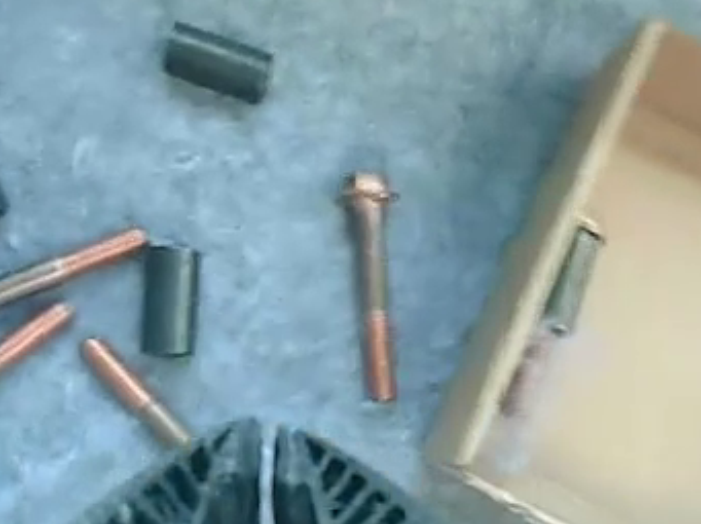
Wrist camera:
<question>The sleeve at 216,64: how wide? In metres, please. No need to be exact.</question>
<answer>0.02 metres wide.</answer>
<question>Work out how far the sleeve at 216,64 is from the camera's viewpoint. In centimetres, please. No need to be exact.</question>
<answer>That's 30 centimetres.</answer>
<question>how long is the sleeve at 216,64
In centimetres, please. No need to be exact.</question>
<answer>Looks like 4 centimetres.</answer>
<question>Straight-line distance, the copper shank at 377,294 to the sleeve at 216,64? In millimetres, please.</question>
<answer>They're about 92 millimetres apart.</answer>
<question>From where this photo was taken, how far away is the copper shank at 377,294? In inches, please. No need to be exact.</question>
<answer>12 inches.</answer>
